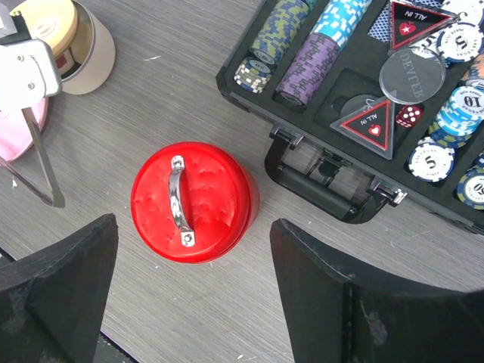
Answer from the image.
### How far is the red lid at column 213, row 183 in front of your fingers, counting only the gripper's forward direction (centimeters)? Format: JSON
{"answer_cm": 9.4}

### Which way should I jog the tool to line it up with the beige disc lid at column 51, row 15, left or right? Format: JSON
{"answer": "left"}

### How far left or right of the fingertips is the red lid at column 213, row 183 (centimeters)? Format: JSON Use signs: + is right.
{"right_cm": 1.5}

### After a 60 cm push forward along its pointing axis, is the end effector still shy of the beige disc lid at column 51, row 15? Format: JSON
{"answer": false}

